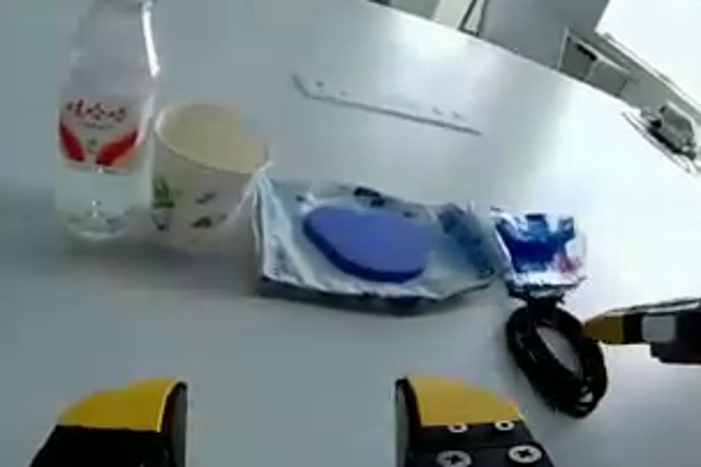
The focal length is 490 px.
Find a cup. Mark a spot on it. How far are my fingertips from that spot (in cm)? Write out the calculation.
Where the fingertips would meet: at (282, 358), depth ~ 12.4 cm
Cup: at (193, 206), depth ~ 28.2 cm
Ahead = object depth - fingertip depth = 28.2 - 12.4 = 15.8 cm
Right of the fingertips ~ -5.5 cm
Down from the fingertips ~ -2.9 cm
Total distance = sqrt(ahead**2 + right**2 + down**2) = sqrt(15.8**2 + (-5.5)**2 + (-2.9)**2) = 17.0 cm
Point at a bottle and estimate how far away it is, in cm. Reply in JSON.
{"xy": [105, 105], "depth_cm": 23.7}
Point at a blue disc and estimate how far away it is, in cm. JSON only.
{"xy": [373, 243], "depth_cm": 36.7}
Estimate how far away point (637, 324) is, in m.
0.288
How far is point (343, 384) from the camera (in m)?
0.268
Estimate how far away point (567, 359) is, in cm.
34.0
